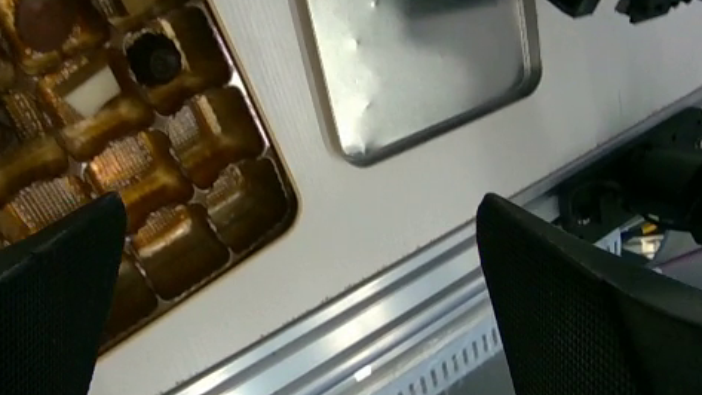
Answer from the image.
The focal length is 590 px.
### From the tips of the fingers, how far forward along the approach axis is the chocolate @ (155, 58), in cm?
Roughly 13.1 cm ahead of the tips.

### Sideways, where's the chocolate @ (155, 58) compared to the fingertips, in cm?
7.3 cm to the left to line up with the chocolate @ (155, 58).

